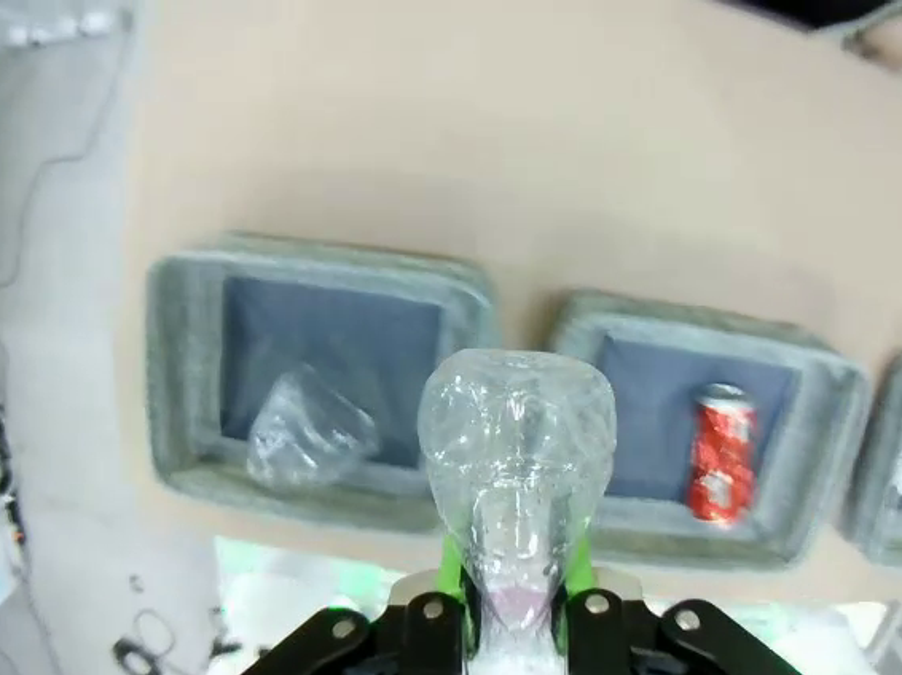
Question: Suppose the cup at pixel (311, 432) is dragged straight away from the bottle at pixel (517, 452). Which way does it move in the camera's view, right or left?
Answer: left

Question: If the photo were cut vertically halfway between the bottle at pixel (517, 452) and the red can at pixel (721, 456), would the bottle at pixel (517, 452) be on the right or left piece?
Answer: left

Question: If a tracker's offset is estimated x minus true x (rightward positive), and it put the estimate on the red can at pixel (721, 456) when the truth was the cup at pixel (311, 432), is the offset positive or negative?
Answer: positive

